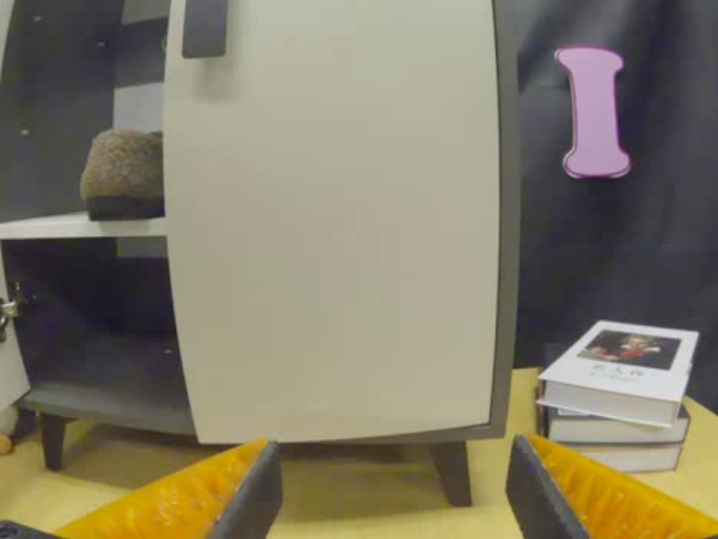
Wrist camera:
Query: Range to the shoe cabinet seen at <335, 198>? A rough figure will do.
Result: about 14 inches
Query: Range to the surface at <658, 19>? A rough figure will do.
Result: about 31 inches
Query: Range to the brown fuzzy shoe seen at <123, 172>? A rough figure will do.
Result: about 14 inches
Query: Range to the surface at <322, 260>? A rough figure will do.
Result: about 15 inches
